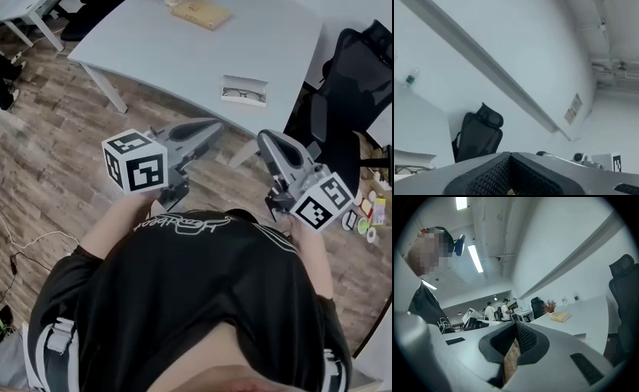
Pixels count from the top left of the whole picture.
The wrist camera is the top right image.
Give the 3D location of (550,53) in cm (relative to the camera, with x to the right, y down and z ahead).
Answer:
(48.4, -61.3, 156.3)

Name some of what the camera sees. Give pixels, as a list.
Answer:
- glasses case (412, 164)

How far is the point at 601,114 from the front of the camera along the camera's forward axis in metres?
2.485

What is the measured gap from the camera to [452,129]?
113.6cm

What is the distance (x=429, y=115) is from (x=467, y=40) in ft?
2.569

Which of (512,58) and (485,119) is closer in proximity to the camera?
(485,119)

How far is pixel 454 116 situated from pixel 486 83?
0.491m

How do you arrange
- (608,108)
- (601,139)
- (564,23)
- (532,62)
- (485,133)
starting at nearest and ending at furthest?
(485,133) → (532,62) → (564,23) → (601,139) → (608,108)

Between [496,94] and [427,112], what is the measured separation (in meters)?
0.771

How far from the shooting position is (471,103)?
1.214m

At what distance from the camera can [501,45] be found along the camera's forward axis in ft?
3.707

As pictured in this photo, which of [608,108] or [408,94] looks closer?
[408,94]

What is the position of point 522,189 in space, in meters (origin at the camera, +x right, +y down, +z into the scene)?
(0.006, 0.079, 0.086)

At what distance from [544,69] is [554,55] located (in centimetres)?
27.7

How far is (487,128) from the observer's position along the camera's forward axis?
1.144m

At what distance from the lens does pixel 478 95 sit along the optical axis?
124.3 centimetres

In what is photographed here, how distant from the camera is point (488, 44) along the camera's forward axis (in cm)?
104.7

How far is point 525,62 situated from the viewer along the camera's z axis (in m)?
1.340
